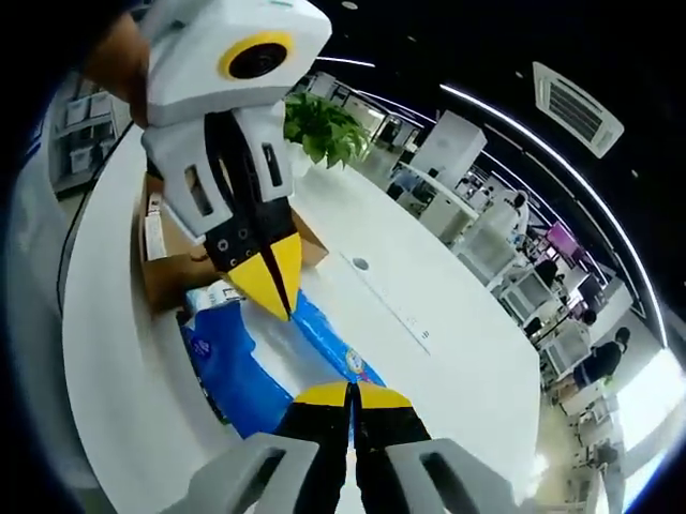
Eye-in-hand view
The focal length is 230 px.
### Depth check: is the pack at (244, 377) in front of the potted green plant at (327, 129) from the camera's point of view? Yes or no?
yes

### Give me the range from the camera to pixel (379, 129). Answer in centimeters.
534 cm

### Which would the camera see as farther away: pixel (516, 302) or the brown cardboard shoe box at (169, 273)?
pixel (516, 302)

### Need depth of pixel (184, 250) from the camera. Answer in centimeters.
30 cm

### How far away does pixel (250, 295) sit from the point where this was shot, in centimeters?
11 cm

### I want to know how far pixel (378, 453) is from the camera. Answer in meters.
0.05 m

